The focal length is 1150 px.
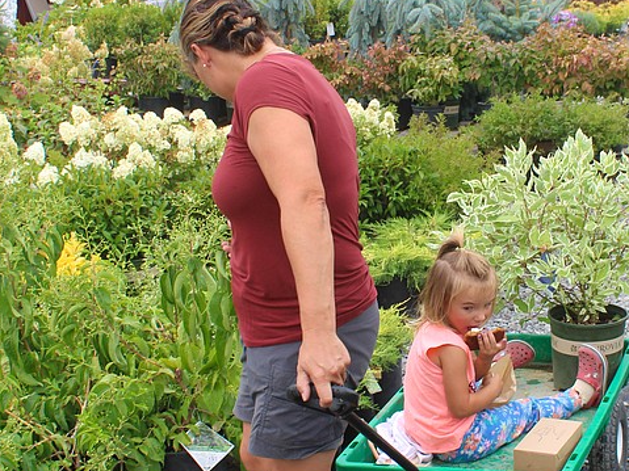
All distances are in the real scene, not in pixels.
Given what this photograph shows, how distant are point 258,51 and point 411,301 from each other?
2.69 metres

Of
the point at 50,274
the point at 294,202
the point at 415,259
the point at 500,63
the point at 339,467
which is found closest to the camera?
the point at 294,202

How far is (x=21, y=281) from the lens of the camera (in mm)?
3745

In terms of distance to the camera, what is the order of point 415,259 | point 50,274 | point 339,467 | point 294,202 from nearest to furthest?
point 294,202
point 339,467
point 50,274
point 415,259

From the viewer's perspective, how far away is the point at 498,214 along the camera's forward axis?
4.05 metres

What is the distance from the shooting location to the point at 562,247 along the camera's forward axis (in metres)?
3.90

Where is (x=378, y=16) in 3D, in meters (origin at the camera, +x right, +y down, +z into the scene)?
(0.56, -1.90, 9.94)

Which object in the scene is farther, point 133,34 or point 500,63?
point 133,34

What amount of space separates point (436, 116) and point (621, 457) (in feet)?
18.6

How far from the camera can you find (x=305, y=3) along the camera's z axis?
1085 centimetres

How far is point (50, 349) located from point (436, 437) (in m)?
1.24

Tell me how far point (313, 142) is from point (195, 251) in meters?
1.85

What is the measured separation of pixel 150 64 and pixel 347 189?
7.63m

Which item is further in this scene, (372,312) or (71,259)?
(71,259)

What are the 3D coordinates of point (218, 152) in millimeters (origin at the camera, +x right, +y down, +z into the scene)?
(-479, -420, 5910)

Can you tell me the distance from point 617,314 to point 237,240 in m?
1.68

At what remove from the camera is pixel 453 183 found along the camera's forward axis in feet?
19.6

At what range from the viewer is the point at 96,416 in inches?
137

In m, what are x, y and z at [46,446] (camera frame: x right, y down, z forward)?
(-0.78, 0.62, 3.50)

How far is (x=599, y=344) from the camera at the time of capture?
150 inches

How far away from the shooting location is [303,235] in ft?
8.44

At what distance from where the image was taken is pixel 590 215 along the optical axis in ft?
12.9

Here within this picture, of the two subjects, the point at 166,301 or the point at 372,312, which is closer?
the point at 372,312
